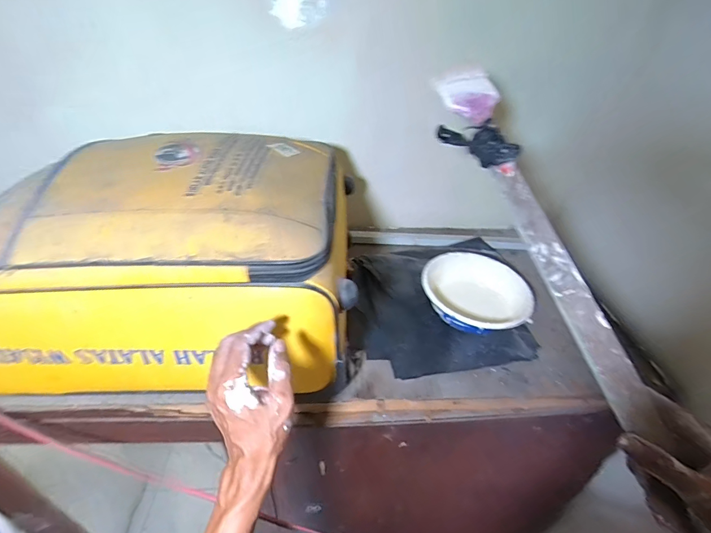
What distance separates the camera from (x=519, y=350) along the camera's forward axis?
64.2 centimetres

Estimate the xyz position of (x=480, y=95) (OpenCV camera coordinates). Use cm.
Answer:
(16.8, -23.0, 49.2)

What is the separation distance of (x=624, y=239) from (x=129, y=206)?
40.88 inches

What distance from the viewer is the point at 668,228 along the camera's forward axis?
2.415 ft

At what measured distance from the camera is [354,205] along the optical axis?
904 mm

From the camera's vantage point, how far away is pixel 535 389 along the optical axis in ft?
1.953

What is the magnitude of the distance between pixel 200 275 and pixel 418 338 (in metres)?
0.390

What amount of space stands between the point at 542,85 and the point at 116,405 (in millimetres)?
1240

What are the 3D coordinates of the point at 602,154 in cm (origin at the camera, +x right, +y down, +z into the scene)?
(55.2, -25.0, 81.8)

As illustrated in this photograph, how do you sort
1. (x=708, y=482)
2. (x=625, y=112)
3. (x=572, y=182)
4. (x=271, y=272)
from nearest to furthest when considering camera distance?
(x=708, y=482), (x=271, y=272), (x=625, y=112), (x=572, y=182)

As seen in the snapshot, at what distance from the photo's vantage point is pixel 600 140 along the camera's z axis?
2.684 feet

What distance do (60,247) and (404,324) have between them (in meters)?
0.515

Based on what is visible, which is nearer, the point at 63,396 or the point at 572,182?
the point at 63,396

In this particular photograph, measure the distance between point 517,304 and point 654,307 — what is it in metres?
0.620

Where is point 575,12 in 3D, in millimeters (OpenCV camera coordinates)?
(543, -627, 906)

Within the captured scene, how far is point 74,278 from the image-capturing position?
1.386 ft

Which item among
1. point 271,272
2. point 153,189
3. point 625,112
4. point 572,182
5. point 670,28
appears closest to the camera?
point 271,272

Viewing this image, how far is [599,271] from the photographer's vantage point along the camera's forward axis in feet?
3.519

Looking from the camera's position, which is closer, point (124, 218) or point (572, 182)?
point (124, 218)

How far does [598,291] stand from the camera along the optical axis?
113.3cm

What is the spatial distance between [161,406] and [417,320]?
44.2 centimetres

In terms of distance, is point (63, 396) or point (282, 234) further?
point (63, 396)

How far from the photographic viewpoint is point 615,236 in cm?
92.0
